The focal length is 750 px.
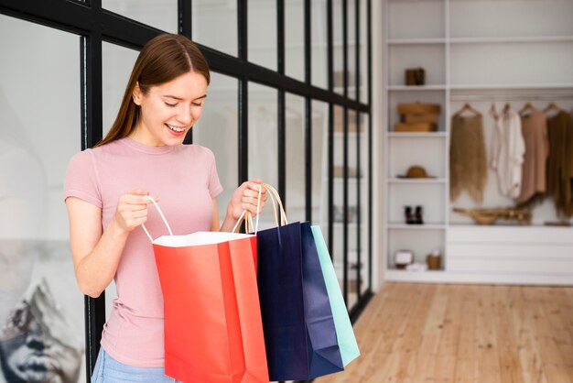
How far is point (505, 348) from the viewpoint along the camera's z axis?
403 cm

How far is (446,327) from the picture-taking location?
4562mm

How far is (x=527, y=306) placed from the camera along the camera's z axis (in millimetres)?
5188

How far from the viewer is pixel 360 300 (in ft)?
16.8

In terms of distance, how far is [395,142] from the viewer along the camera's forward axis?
6543 mm

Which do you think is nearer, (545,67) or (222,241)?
(222,241)

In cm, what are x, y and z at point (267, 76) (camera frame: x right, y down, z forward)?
(-7, -42, 277)

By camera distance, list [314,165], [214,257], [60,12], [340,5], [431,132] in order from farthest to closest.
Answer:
[431,132]
[340,5]
[314,165]
[60,12]
[214,257]

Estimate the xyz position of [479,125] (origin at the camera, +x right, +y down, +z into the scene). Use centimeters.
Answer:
(162, -56, 632)

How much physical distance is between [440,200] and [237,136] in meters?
4.28

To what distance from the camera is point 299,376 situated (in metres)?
1.30

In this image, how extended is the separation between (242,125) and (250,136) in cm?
15

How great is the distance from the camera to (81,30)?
1534 mm

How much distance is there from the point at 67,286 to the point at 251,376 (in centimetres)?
51

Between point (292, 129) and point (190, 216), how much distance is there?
1.91m

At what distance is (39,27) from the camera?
1416 mm

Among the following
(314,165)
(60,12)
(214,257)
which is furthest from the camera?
(314,165)

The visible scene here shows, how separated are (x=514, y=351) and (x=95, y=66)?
3084 mm

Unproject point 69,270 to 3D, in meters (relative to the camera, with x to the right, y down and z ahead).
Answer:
(-0.45, 0.16, 1.54)

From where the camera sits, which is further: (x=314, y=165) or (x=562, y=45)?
(x=562, y=45)

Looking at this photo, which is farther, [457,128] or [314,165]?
[457,128]

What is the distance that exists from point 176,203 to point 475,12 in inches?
222

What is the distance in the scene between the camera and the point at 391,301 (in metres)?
5.39
